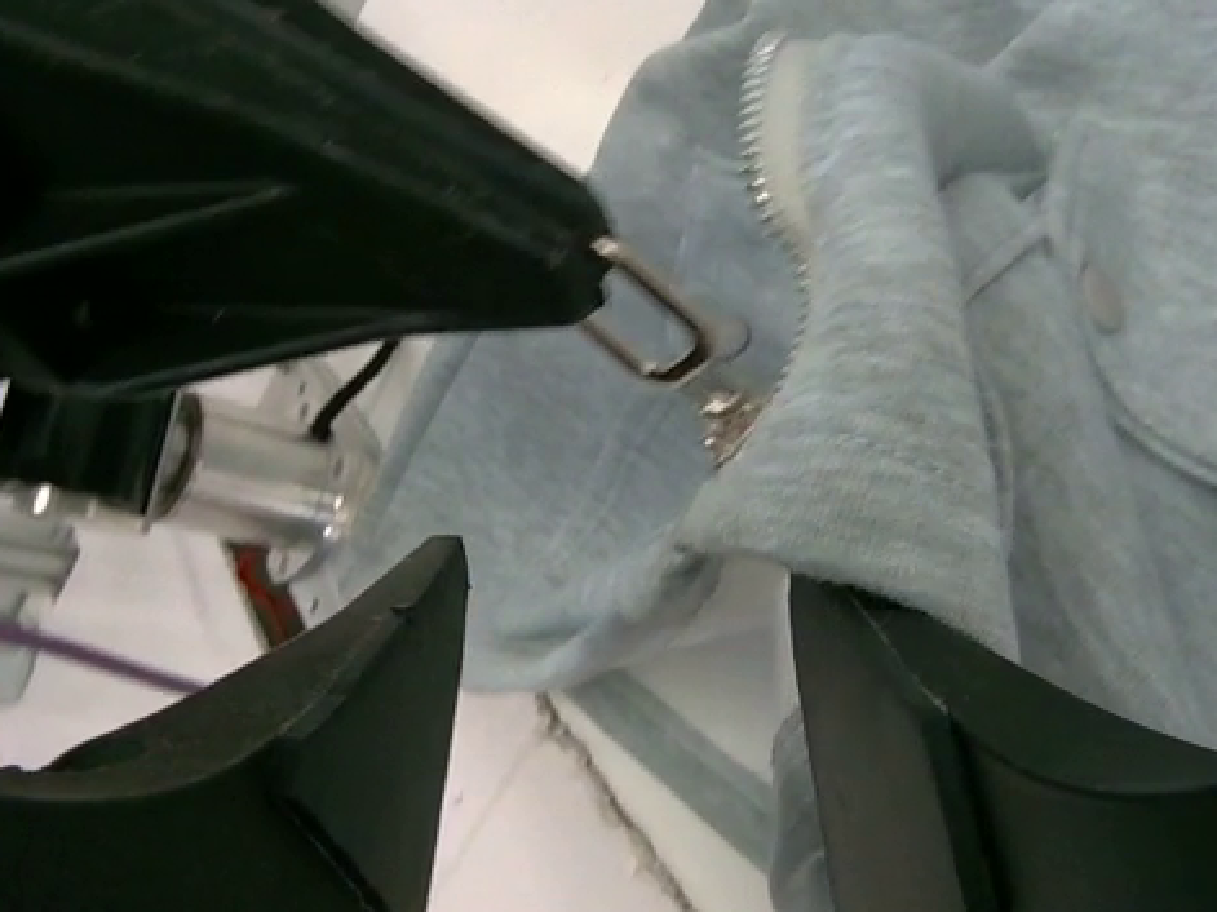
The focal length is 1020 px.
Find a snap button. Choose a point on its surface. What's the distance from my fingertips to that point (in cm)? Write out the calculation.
Where the fingertips would meet: pixel (627, 563), depth ≈ 14.9 cm
Snap button: pixel (1102, 298), depth ≈ 23.3 cm
Ahead = object depth - fingertip depth = 23.3 - 14.9 = 8.4 cm
Right of the fingertips ≈ 10.7 cm
Down from the fingertips ≈ -4.9 cm
Straight-line distance = √(ahead² + right² + down²) = √(8.4² + 10.7² + (-4.9)²) = 14.5 cm
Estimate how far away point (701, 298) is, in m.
0.351
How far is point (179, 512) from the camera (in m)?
0.472
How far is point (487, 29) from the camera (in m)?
0.556
